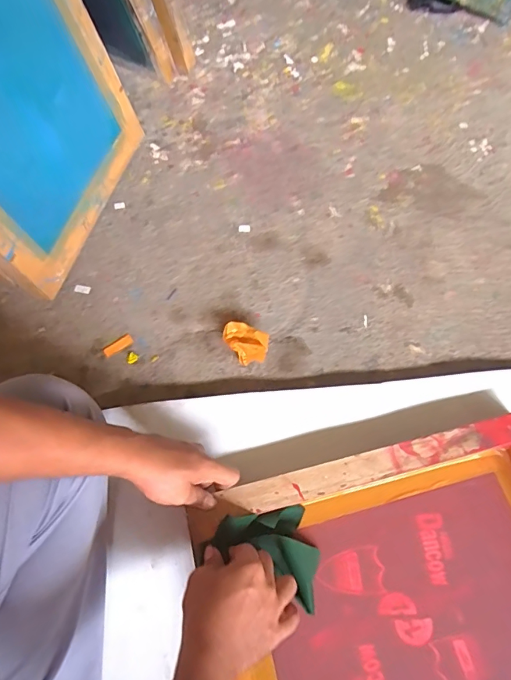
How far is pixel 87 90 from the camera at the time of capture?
0.663 metres

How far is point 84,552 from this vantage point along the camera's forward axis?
47.2 centimetres

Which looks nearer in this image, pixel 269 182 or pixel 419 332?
pixel 419 332

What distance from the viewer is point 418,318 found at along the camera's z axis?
0.707 meters

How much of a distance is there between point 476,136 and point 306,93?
0.342m

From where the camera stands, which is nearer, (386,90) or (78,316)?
(78,316)

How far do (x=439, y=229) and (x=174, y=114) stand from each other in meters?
0.539

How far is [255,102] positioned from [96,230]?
1.357 ft

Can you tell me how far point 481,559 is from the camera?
561 mm

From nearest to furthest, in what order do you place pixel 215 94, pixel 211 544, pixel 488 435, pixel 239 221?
1. pixel 211 544
2. pixel 488 435
3. pixel 239 221
4. pixel 215 94

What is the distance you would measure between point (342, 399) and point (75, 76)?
604 millimetres

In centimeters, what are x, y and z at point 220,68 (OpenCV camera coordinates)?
(-7.1, -55.6, 90.4)

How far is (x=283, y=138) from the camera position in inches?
33.29

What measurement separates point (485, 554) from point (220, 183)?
27.58 inches

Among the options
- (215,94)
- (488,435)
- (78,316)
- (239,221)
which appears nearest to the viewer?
(488,435)

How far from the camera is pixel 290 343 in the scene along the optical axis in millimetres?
677

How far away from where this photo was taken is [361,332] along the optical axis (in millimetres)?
692

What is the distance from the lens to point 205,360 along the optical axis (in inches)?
26.23

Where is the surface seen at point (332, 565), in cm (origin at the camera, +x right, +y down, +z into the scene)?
(9.5, 27.9, 54.5)

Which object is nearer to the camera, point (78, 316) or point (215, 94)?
point (78, 316)

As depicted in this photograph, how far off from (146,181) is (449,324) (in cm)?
57.2

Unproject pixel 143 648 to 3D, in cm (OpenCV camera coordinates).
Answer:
(-13.5, 37.1, 53.2)

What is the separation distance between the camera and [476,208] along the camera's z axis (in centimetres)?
79.3
